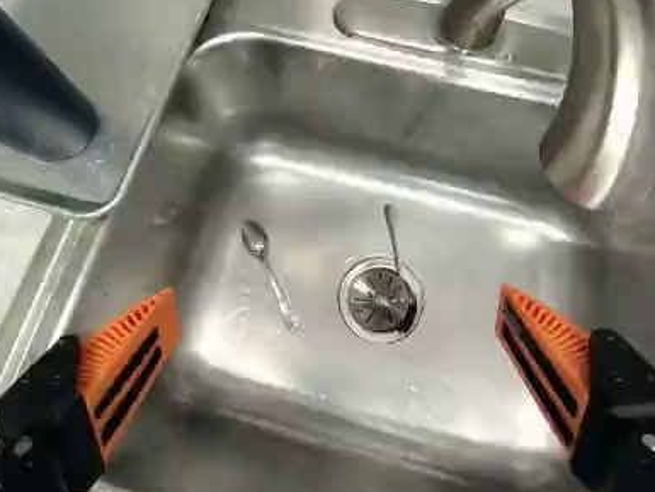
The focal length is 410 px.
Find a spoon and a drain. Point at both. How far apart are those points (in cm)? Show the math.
Spoon: at (256, 239), depth ≈ 55.3 cm
Drain: at (380, 298), depth ≈ 54.7 cm
Gap in the image plane ≈ 18.6 cm
Depth gap = 55.3 - 54.7 = 0.6 cm
Straight-line distance = √(gap in the image plane² + depth gap²) = √(18.6² + 0.6²) = 18.6 cm
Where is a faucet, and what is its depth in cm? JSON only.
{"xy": [603, 145], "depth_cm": 17.4}
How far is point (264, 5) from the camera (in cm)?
41.7
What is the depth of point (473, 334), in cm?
52.7
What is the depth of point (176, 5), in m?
0.41
